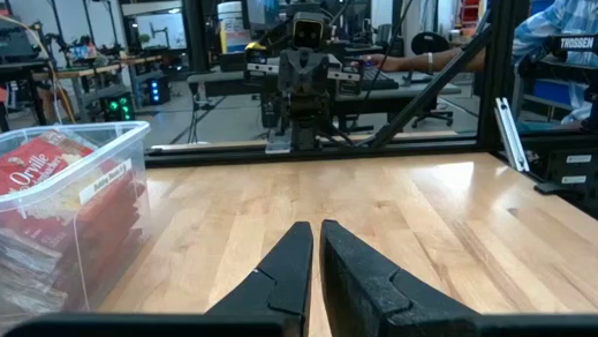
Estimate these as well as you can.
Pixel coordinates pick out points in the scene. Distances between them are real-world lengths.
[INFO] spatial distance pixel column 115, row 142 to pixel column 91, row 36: 526.9 cm
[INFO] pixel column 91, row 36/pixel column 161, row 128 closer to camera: pixel column 161, row 128
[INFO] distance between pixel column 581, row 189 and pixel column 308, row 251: 89.9 cm
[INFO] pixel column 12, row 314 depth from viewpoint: 30.1 cm
